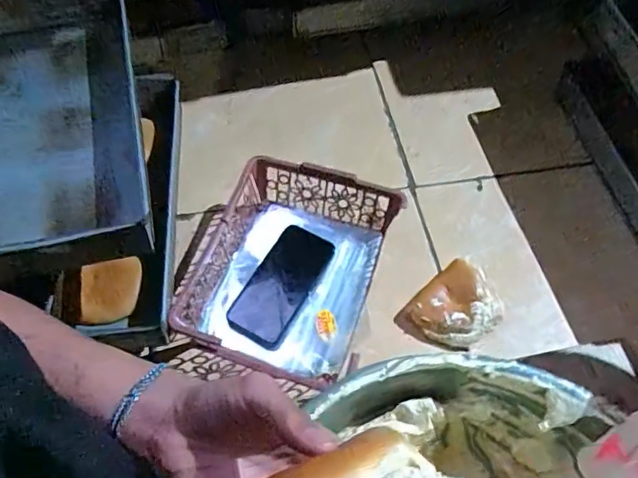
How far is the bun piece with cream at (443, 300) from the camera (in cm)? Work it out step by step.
Opposite edges: (410, 336), (480, 270)
Real size ≈ 12.6 cm
Size in the image = √((480 - 410)² + (336 - 270)²) = 96 px
Focal length ≈ 510 px
Depth = focal length · real size / size in the image = 510 · 12.6 / 96 = 66.9 cm
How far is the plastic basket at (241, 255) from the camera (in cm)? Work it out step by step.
Opposite edges: (314, 164), (242, 366)
Real size ≈ 28.7 cm
Size in the image = √((314 - 242)² + (366 - 164)²) = 214 px
Depth = focal length · real size / size in the image = 510 · 28.7 / 214 = 68.4 cm
